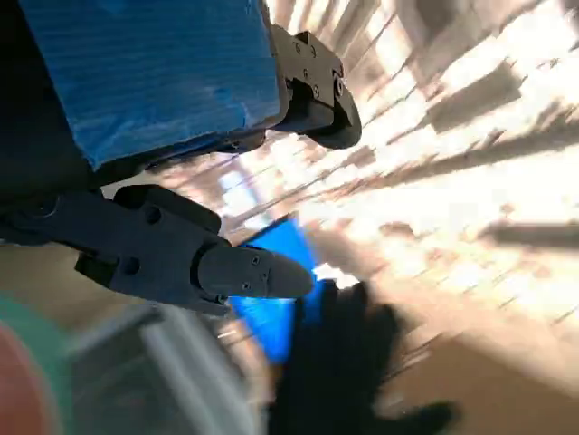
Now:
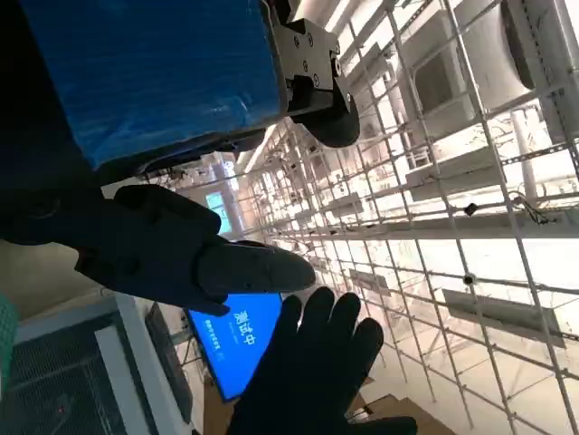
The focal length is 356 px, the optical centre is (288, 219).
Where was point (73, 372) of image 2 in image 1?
[132, 372]
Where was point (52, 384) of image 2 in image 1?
[117, 385]
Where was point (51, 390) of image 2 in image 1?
[116, 390]
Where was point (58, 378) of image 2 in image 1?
[120, 379]
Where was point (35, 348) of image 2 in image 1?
[93, 355]
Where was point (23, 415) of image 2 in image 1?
[98, 416]
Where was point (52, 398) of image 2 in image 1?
[120, 397]
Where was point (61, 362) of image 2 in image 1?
[119, 365]
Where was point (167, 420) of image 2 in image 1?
[230, 401]
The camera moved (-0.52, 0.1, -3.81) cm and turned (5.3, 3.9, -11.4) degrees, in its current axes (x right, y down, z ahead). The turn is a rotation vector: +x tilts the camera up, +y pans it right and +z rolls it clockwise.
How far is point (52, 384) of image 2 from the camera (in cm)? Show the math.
In image 1: (117, 385)
Lens distortion: small
Without the rotation = (117, 385) rotated by (-5.3, -3.9, 11.4) degrees = (41, 391)
Disparity in x = 41 − 52 = -11 px
Pixels from centre = 41 − 288 = -247 px
Depth = (focal length × move right − pixels from centre × move ahead) ÷ disparity = (356 × (-0.52) − (-247) × (-3.81)) ÷ (-11) = (-185.12 − 941.07) ÷ (-11) = -1126.19 ÷ (-11) = 102.4 cm
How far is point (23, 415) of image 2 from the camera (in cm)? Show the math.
In image 1: (98, 416)
Lens distortion: small
Without the rotation = (98, 416) rotated by (-5.3, -3.9, 11.4) degrees = (11, 422)
Disparity in x = 11 − 23 = -12 px
Pixels from centre = 11 − 288 = -277 px
Depth = (focal length × move right − pixels from centre × move ahead) ÷ disparity = (356 × (-0.52) − (-277) × (-3.81)) ÷ (-12) = (-185.12 − 1055.37) ÷ (-12) = -1240.49 ÷ (-12) = 103.4 cm
